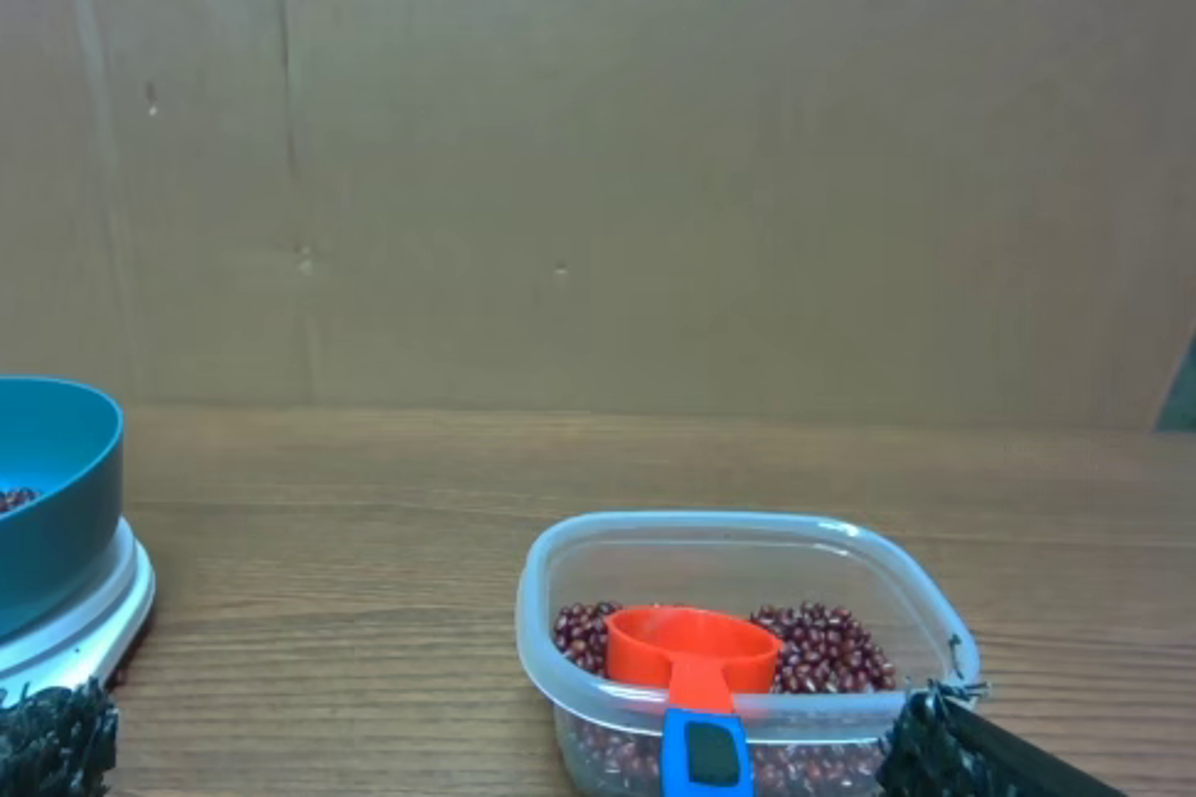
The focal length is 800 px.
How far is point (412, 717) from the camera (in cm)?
34.1
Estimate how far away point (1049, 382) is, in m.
0.604
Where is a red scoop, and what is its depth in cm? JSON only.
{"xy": [650, 655], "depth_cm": 28.1}
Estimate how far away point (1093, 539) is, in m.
0.471
